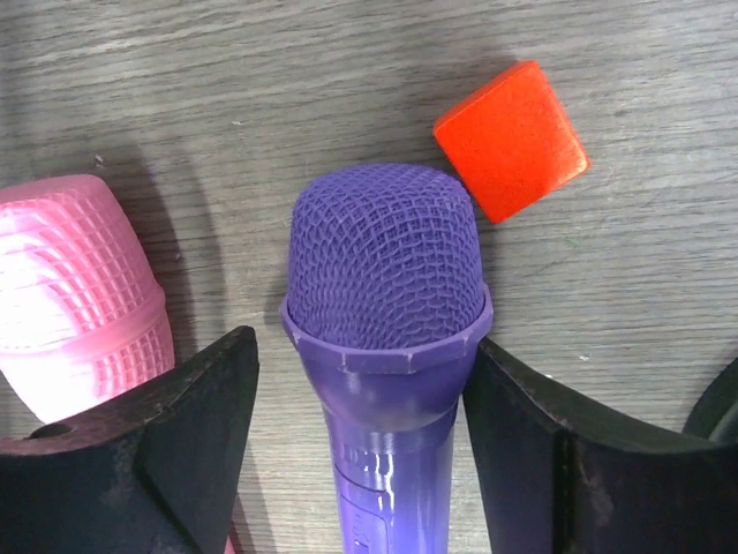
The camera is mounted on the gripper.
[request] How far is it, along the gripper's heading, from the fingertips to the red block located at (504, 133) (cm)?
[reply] Still 0.7 cm.
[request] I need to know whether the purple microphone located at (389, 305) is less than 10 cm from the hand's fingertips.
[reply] yep
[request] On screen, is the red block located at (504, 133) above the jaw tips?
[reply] Yep.
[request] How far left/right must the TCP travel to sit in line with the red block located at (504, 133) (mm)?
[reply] Approximately 31 mm to the right.
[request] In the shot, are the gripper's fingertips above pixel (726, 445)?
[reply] Yep.
